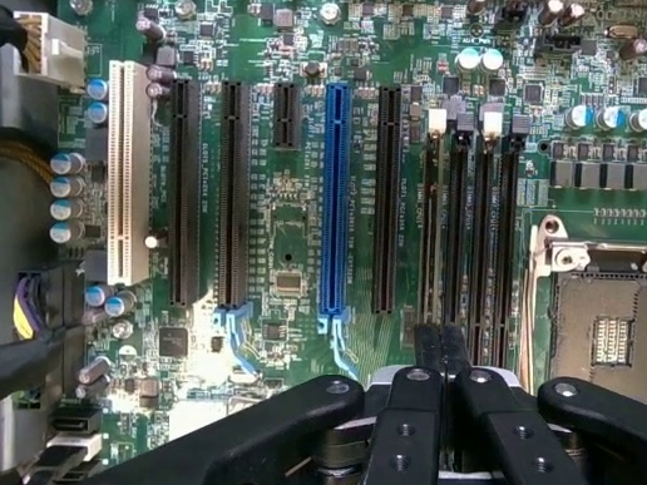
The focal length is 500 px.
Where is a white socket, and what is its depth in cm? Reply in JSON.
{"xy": [119, 173], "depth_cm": 18.5}
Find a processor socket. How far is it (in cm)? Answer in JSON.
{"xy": [615, 326], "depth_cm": 20.2}
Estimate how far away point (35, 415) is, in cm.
19.5
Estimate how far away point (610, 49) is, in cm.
19.7
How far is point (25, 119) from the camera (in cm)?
18.6
